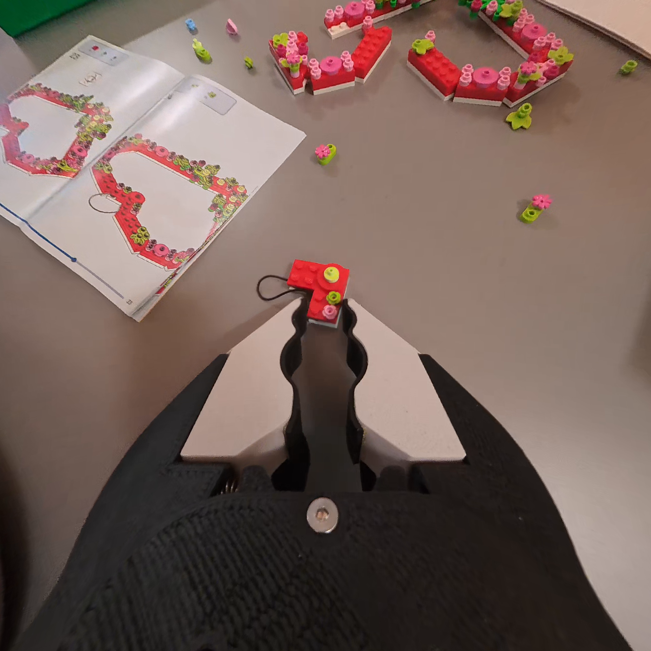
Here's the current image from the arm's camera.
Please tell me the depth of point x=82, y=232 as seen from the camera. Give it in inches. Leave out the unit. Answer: 7.2
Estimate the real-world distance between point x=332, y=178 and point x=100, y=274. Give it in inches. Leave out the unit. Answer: 6.4
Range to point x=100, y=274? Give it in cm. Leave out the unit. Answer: 17.3
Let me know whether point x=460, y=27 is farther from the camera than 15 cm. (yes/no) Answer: Yes
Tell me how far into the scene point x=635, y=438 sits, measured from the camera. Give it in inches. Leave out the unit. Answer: 5.0
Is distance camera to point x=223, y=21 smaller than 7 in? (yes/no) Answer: No
